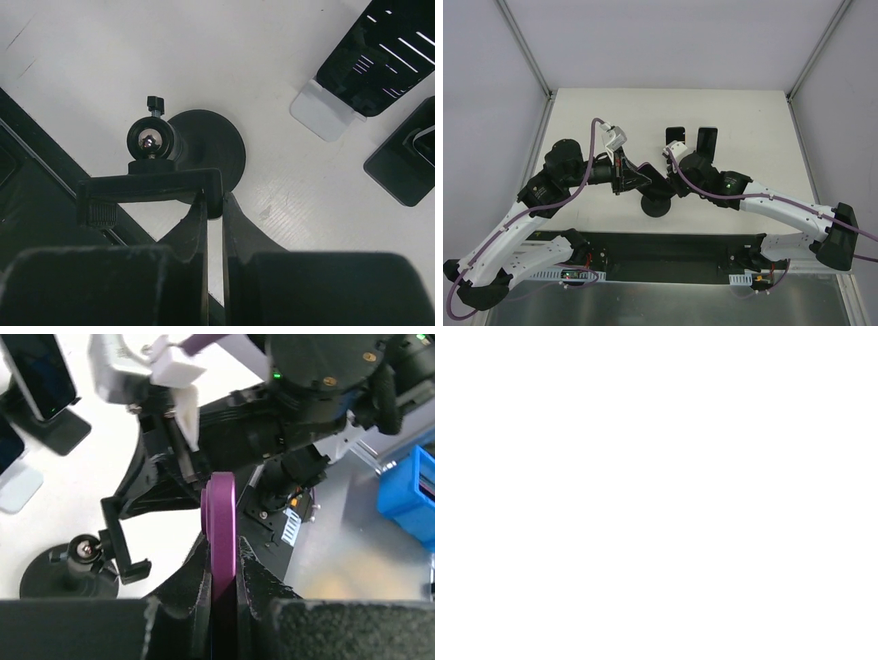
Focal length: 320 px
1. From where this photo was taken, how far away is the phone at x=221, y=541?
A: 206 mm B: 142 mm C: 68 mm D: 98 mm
D
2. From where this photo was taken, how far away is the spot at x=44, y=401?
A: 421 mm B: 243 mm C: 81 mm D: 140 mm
A
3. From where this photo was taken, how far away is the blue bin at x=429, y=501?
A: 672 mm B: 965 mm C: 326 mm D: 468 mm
A
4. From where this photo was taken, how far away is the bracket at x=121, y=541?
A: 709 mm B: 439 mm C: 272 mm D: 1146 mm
C
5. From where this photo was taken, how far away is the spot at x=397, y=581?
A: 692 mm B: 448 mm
A
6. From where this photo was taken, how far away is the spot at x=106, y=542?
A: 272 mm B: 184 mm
A
